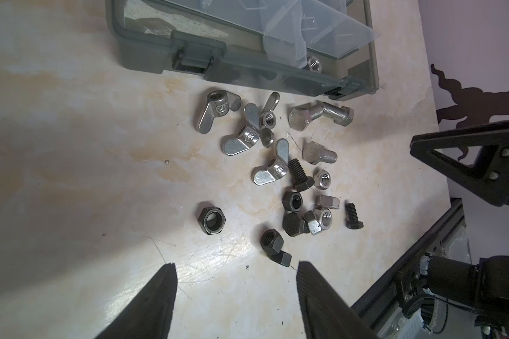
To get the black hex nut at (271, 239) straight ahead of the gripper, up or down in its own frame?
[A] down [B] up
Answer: [A] down
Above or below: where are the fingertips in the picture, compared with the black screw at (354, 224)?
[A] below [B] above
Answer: [A] below
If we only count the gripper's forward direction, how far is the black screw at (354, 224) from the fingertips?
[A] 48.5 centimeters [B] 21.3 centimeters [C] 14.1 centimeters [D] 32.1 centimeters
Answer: [C] 14.1 centimeters
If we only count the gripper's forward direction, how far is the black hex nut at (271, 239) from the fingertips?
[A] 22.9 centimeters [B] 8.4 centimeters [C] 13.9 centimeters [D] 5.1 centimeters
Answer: [B] 8.4 centimeters
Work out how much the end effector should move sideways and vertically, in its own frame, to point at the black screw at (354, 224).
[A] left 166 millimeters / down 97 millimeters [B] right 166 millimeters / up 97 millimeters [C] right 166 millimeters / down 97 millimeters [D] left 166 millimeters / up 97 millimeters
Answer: [C] right 166 millimeters / down 97 millimeters
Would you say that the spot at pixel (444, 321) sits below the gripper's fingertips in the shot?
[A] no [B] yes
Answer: [B] yes
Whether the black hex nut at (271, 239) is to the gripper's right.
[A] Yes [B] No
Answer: [A] Yes
